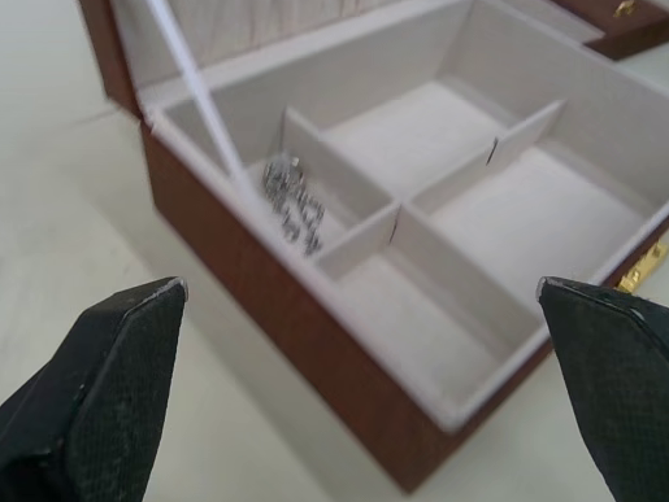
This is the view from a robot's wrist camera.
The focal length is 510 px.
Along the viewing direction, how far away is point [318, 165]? Around 9.8in.
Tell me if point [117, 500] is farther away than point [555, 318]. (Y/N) N
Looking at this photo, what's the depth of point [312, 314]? Maybe 6.6in.
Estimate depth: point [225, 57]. I'd estimate 9.2in.
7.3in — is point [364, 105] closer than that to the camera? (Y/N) N
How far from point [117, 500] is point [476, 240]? My estimate is 8.1in.
